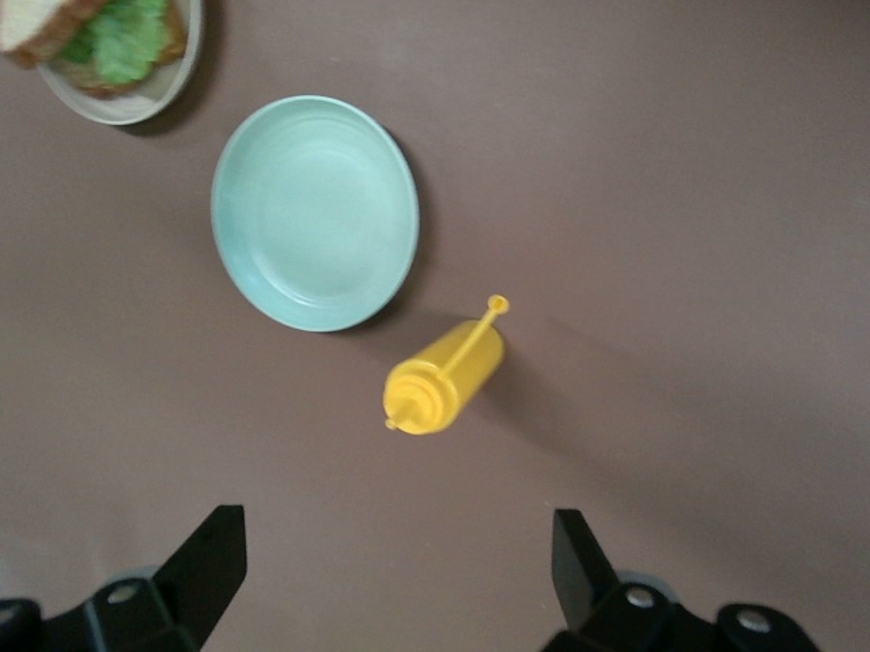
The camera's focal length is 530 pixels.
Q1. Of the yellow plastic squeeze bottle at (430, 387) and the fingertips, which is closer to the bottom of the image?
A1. the fingertips

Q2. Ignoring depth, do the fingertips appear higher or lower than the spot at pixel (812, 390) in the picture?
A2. lower

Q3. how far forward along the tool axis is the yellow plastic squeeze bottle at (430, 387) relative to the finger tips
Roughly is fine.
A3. 16 cm

